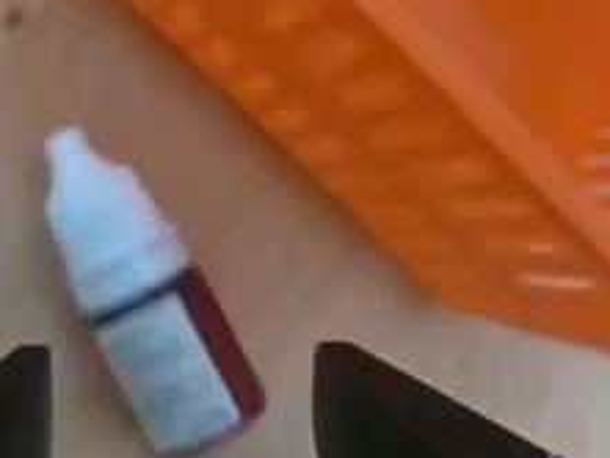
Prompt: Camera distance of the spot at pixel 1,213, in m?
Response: 0.124 m.

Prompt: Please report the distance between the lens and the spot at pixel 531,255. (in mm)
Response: 115 mm.

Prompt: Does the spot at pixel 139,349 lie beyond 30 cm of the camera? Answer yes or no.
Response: No.

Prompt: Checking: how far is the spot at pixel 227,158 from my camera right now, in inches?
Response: 5.6 in.

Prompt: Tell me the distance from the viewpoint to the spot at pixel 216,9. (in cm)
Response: 11.8 cm.

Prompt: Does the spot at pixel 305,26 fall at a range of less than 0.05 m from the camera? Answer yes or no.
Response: No.

